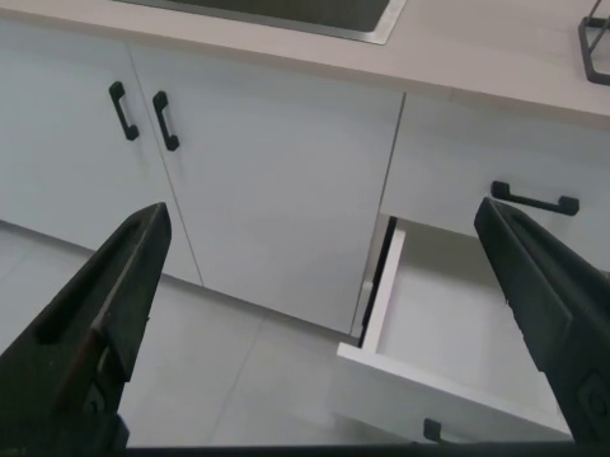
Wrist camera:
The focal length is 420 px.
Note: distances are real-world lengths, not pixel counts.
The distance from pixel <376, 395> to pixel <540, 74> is 46 cm.
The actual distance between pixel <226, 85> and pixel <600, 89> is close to 45 cm.
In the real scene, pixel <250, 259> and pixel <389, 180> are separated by 38 cm, point to point.
